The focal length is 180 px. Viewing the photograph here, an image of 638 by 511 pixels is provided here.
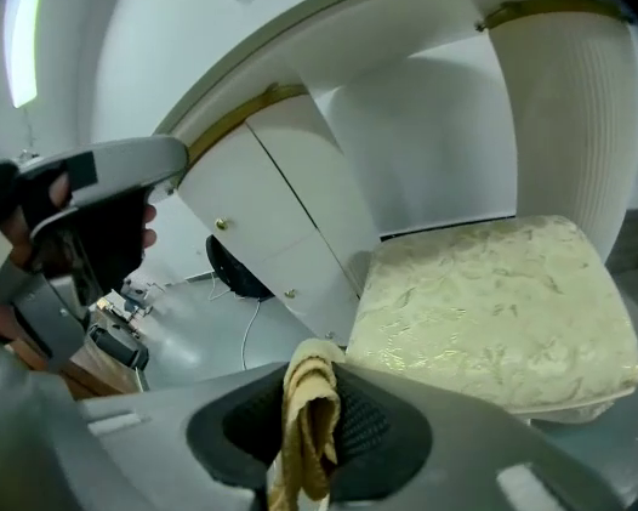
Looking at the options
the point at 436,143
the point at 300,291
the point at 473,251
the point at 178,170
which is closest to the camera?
the point at 178,170

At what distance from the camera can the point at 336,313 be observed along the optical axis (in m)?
0.483

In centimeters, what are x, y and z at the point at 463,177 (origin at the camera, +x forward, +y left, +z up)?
(56.9, -53.9, 29.9)

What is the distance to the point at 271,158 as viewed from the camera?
0.279 m

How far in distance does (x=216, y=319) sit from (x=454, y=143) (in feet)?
5.902

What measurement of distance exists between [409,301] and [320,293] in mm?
259

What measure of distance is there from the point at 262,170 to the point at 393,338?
30.2 centimetres

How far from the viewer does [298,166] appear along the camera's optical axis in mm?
304

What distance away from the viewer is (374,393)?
6.3cm

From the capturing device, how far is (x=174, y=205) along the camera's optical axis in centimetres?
123.2

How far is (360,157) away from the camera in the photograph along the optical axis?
666 mm

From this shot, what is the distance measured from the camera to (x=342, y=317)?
0.494 meters

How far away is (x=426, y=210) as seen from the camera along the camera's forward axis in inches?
28.23

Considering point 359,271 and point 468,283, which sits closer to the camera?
point 468,283

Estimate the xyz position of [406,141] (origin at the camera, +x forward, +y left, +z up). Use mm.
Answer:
(570, -310, 406)

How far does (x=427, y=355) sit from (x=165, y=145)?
267 millimetres

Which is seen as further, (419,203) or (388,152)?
(419,203)
